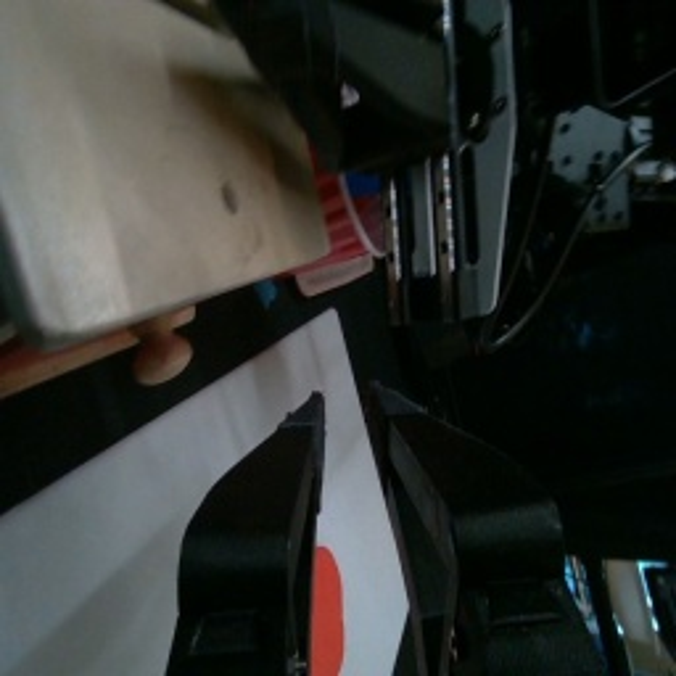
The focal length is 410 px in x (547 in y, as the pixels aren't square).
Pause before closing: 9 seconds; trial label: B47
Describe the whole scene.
Two black gripper fingers reach over a white, flat surface that has a rounded red shape on it. A pale wooden slab and a wooden knob are on the left, with something red and ribbed beside them. Metal rails and cables stand out against the dark background on the right.
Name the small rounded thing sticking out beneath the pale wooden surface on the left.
It is a rounded wooden knob.
Point <278, 481> vs the drawer knob at <167, 349>, which is nearer the lens?
point <278, 481>
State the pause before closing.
9 seconds
please estimate depth for point <450, 463>
Answer in cm.
8.8
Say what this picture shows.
A dark two-fingered gripper is held over a white sheet-like surface with a red shape on it, near a pale wooden object and some metal equipment.
From the camera's point of view, is point <299, 624> or point <202, 555> farther away?
point <299, 624>
